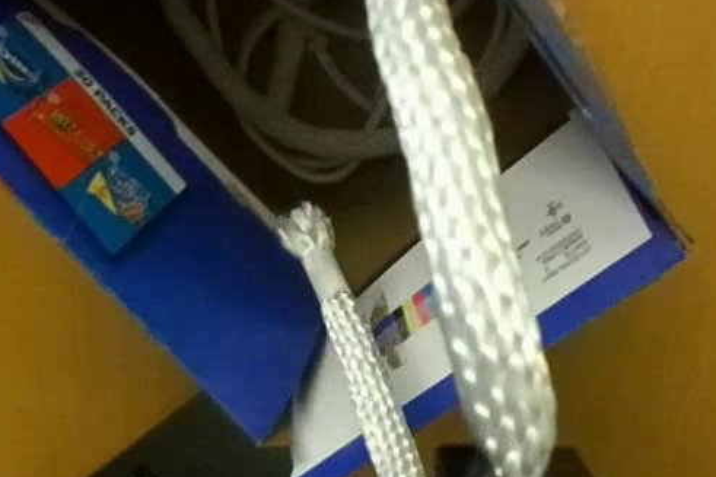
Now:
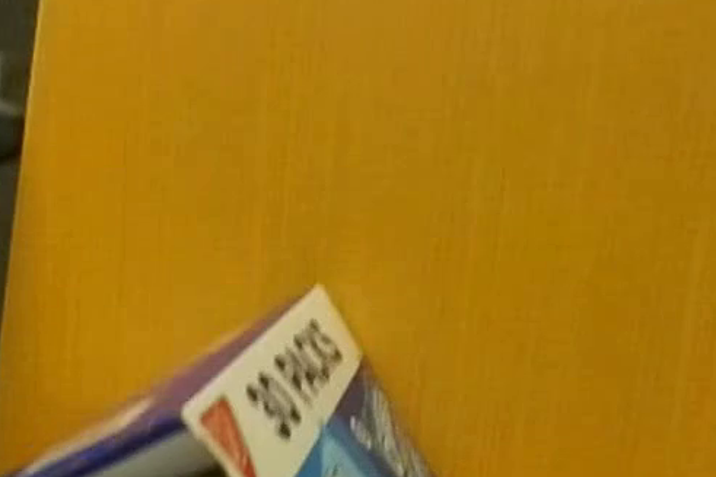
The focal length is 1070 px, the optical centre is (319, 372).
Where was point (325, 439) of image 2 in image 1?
out of view
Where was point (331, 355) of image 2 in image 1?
out of view
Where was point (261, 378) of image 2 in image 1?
out of view
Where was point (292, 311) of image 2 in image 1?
out of view
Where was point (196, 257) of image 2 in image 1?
out of view
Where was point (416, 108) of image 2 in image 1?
out of view
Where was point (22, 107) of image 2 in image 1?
out of view
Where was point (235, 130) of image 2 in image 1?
out of view
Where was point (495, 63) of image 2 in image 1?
out of view
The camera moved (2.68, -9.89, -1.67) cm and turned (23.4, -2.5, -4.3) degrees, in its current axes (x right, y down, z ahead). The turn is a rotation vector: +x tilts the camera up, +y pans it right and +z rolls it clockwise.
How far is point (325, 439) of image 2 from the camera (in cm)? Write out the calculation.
Same point in image 1: out of view, so can't triangulate
Depth by eye ≈ 39.8 cm
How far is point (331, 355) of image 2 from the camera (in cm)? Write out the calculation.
Same point in image 1: out of view, so can't triangulate
Depth by eye ≈ 47.2 cm
